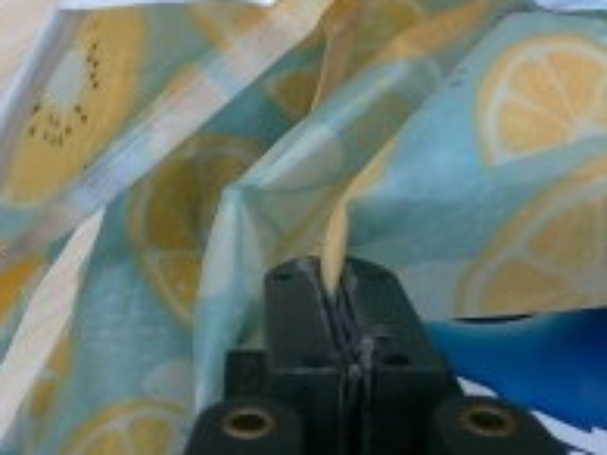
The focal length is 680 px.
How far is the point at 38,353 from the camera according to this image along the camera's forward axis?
0.190m

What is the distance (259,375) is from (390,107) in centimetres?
5.5

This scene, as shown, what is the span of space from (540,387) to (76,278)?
132 mm

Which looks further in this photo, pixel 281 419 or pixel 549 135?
pixel 549 135

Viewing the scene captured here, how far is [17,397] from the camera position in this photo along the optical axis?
186mm

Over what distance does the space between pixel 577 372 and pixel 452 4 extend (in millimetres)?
82

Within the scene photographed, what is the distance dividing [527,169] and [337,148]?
1.28 inches

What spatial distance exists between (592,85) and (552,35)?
1.0 cm

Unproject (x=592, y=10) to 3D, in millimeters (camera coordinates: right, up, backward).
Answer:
(47, 35, -114)

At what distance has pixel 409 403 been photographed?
0.077 meters

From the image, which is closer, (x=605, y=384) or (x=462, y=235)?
(x=462, y=235)

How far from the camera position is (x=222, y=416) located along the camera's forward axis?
2.82 inches

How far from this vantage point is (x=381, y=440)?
0.078 metres

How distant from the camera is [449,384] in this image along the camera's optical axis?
7.8cm

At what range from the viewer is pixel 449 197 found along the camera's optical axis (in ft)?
0.340

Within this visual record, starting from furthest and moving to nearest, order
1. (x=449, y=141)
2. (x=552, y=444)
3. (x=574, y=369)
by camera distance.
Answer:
(x=574, y=369)
(x=449, y=141)
(x=552, y=444)

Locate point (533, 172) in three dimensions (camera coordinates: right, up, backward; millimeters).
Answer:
(34, 8, -102)

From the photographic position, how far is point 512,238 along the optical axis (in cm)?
10.9

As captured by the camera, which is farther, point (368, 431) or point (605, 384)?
point (605, 384)

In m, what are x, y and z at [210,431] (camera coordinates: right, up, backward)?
(-0.010, -0.021, -0.069)

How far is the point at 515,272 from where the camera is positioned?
0.114 m

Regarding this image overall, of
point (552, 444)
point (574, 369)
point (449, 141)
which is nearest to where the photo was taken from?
point (552, 444)
